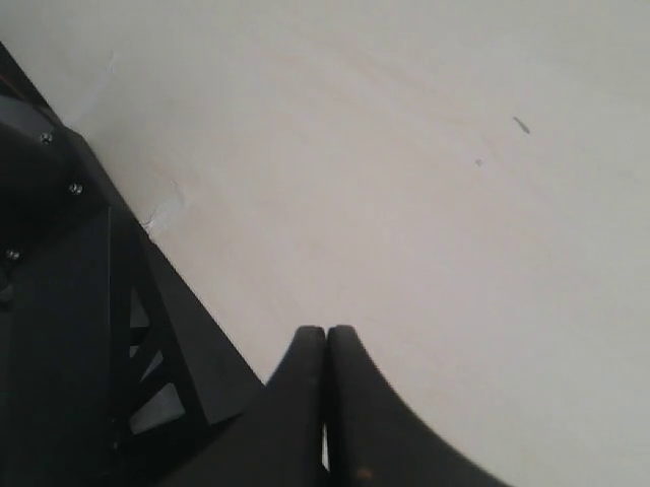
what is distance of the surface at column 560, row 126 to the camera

28.7 centimetres.

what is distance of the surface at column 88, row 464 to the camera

38.6 centimetres.

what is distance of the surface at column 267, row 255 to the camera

33.4 centimetres.

